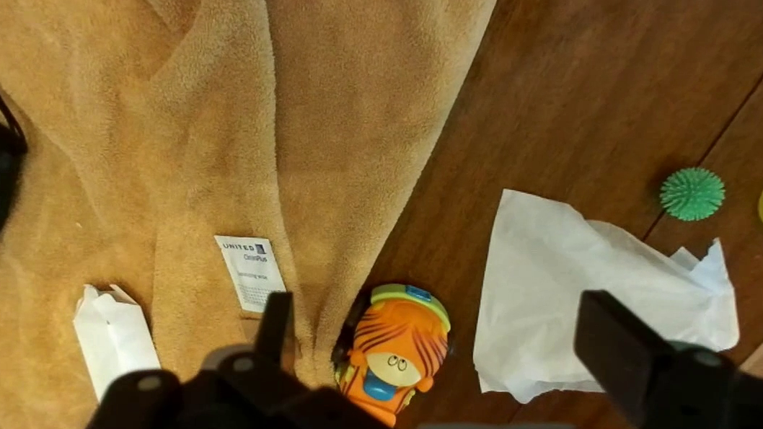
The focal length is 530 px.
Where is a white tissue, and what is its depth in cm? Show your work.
Pixel: (109, 321)
Edge pixels: (81, 346), (146, 325)
Apparent size = sqrt((146 - 81)^2 + (346 - 325)^2) = 68 px
Physical size: about 5.9 cm
Depth = focal length * physical size / apparent size = 530 * 5.9 / 68 = 46.0 cm
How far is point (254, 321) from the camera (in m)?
0.491
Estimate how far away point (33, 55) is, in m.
0.419
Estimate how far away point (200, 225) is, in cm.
45.5
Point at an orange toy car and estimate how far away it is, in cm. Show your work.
Pixel: (397, 352)
Edge pixels: (353, 333), (436, 371)
Apparent size = sqrt((436 - 353)^2 + (371 - 333)^2) = 91 px
Physical size: about 7.4 cm
Depth = focal length * physical size / apparent size = 530 * 7.4 / 91 = 43.1 cm
